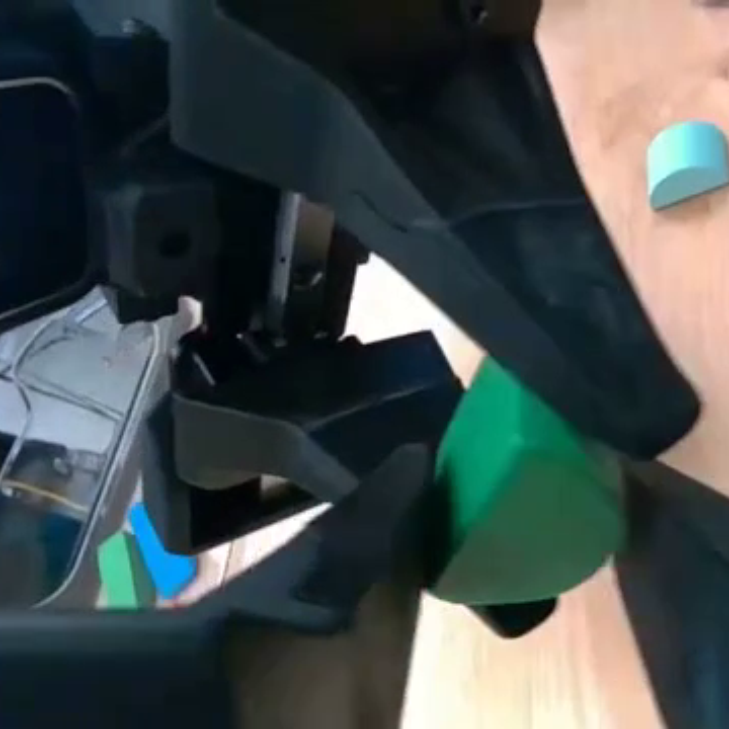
Picture the camera frozen in place: which way must the blue half-round block at pixel (x=687, y=148) move to reach the horizontal centre of the image?
Options: left | right
left
With fingers that open to 1 centimeter, is the blue half-round block at pixel (x=687, y=148) narrow enough for the gripper to close around it?
Options: Yes | No
No
